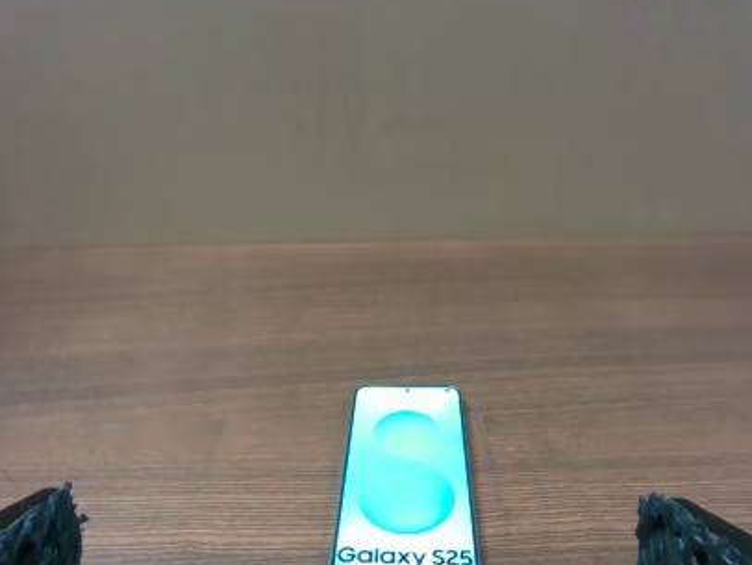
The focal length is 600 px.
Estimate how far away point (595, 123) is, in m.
0.57
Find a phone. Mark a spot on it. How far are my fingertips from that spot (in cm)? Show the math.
Where the fingertips would meet: pixel (365, 523), depth: about 9.5 cm
Phone: pixel (404, 534), depth: about 29.3 cm
Ahead = object depth - fingertip depth = 29.3 - 9.5 = 19.8 cm
Right of the fingertips: about 1.7 cm
Down from the fingertips: about 7.6 cm
Total distance = sqrt(ahead^2 + right^2 + down^2) = sqrt(19.8^2 + 1.7^2 + 7.6^2) = 21.3 cm
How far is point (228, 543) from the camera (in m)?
0.30
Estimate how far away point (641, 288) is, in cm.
52.6
